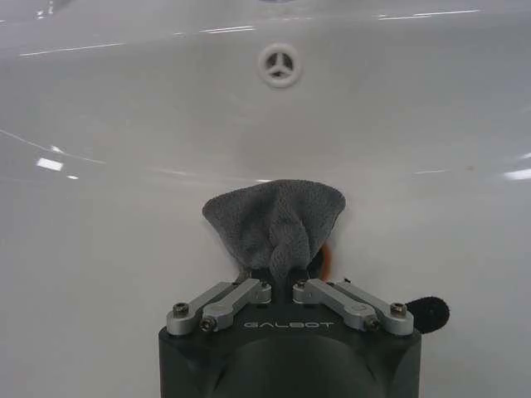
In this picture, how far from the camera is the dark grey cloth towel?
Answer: 192 millimeters
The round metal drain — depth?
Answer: 212 millimeters
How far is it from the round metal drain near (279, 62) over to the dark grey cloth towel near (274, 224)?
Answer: 107 millimeters
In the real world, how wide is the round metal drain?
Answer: 28 millimeters
